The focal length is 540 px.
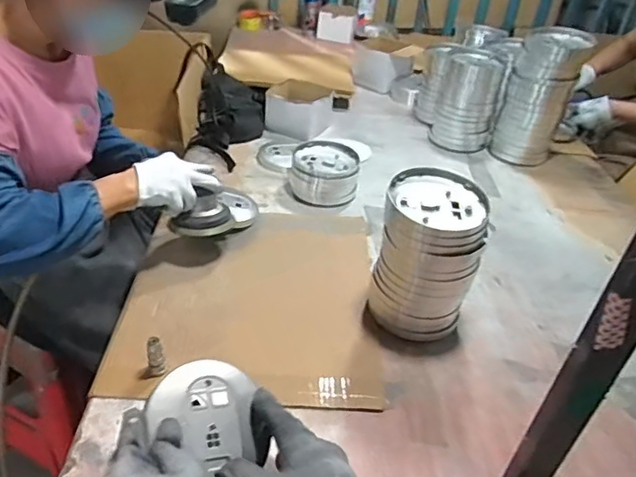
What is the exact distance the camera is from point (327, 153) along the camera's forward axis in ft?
3.593

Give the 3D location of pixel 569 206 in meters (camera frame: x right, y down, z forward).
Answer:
(0.489, -0.062, 1.079)

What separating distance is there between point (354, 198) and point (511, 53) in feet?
1.735

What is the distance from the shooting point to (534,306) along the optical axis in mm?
873

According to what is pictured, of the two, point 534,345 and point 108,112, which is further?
point 108,112

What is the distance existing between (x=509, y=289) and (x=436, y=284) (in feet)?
0.727

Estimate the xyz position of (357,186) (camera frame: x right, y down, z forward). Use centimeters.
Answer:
(7.8, -10.6, 108.8)

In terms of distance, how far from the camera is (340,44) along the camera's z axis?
1.891m

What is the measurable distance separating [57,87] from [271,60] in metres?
0.946

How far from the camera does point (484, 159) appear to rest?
1.237 meters

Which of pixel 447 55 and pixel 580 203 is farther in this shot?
pixel 447 55

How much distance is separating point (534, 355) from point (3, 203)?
736 mm

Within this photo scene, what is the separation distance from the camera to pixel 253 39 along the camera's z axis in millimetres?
1985

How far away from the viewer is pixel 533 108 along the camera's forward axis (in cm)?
119.2

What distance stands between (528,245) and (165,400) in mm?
704

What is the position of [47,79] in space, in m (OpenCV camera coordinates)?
(-0.406, -0.238, 0.780)

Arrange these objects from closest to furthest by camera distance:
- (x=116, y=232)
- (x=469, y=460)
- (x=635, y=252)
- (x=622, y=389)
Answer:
(x=635, y=252), (x=469, y=460), (x=622, y=389), (x=116, y=232)

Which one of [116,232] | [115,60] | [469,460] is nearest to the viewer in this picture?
[469,460]

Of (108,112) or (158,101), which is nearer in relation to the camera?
(108,112)

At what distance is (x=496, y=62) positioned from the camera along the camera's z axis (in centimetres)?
125.1

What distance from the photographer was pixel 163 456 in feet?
1.461

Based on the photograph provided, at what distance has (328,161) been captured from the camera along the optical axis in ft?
3.536

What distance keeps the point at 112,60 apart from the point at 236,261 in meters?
1.052
